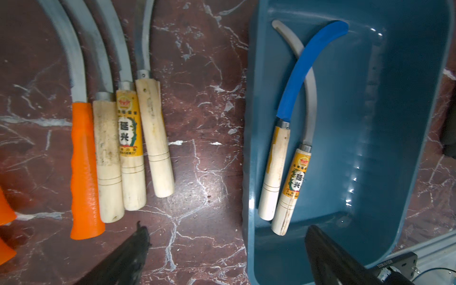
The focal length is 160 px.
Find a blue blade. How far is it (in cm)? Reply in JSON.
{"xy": [336, 29], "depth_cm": 21.9}
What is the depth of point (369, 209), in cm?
26.6
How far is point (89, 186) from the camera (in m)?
0.18
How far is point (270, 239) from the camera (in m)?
0.26
